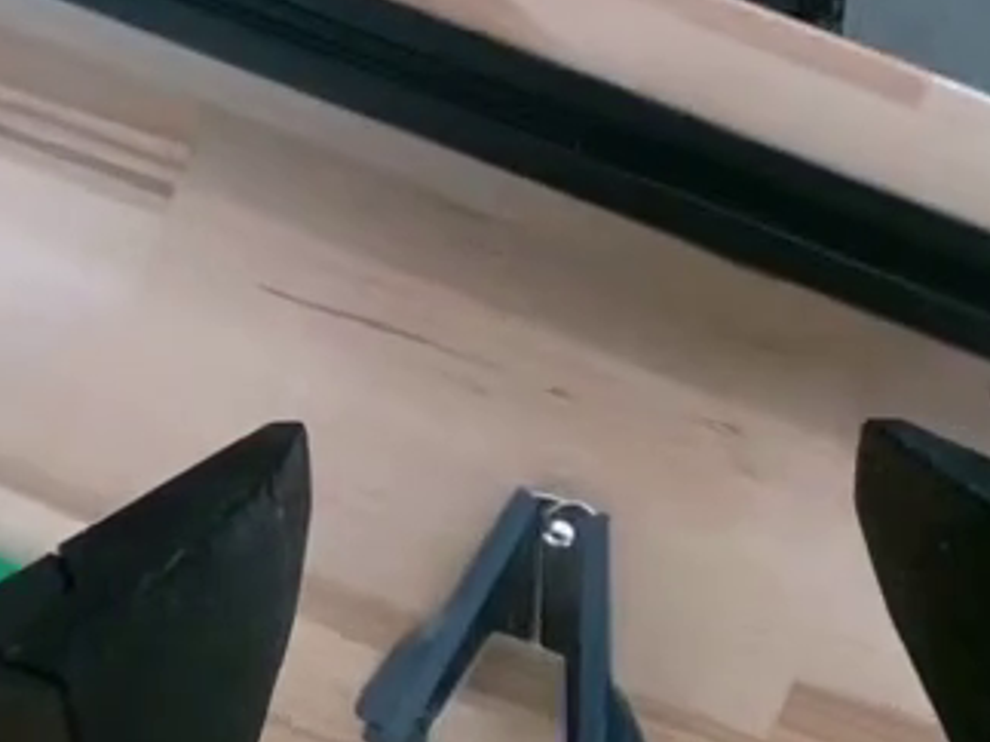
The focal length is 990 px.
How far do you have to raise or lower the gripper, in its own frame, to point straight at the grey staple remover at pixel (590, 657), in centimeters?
down 7.1

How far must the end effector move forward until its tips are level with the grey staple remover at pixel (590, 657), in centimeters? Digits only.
5.1

